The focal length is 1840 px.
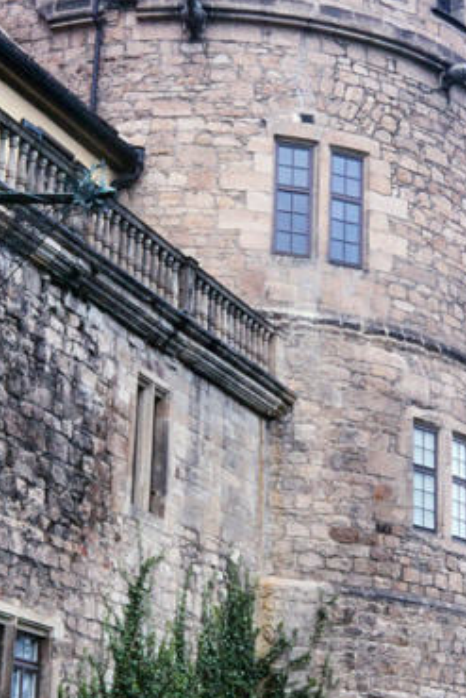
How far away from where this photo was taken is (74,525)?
716 inches

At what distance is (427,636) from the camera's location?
2376 cm

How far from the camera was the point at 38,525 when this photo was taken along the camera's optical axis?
1750cm

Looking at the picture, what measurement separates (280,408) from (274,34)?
17.7 feet

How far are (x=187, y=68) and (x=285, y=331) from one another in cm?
399

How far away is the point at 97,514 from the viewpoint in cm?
1870

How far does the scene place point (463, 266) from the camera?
26182 mm

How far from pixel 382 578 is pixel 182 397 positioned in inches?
162

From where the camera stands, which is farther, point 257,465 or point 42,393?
point 257,465

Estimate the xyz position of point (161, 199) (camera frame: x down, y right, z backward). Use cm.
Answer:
(-200, -96, -2452)

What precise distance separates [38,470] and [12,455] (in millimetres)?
517

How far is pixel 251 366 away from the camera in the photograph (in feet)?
73.9

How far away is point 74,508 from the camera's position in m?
18.2

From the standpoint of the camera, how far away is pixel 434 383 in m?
25.1

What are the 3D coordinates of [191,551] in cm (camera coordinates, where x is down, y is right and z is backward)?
(230, -47, -2087)

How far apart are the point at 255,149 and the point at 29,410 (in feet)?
27.0

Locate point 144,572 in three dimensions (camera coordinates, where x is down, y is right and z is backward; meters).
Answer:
(2.34, -0.93, -19.25)

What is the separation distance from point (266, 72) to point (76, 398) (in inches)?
320

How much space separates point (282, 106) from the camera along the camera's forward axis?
25072 mm

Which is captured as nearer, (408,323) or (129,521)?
(129,521)

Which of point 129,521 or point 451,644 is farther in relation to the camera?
point 451,644
